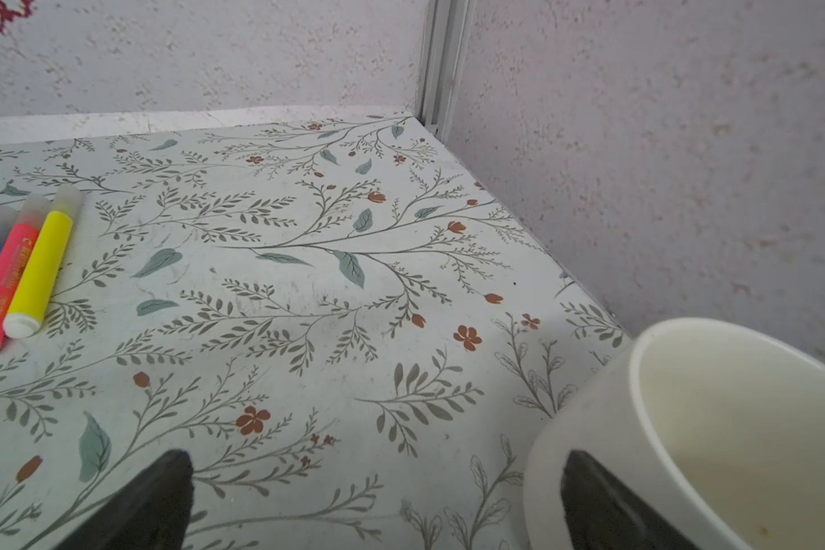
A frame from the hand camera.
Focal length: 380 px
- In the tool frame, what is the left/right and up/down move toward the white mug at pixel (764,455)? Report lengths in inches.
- 5.5 in right and 1.3 in down
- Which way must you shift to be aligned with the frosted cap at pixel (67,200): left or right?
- left
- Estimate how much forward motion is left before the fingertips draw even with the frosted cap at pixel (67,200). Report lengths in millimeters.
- roughly 209 mm
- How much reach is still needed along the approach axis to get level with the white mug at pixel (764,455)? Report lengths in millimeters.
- roughly 28 mm
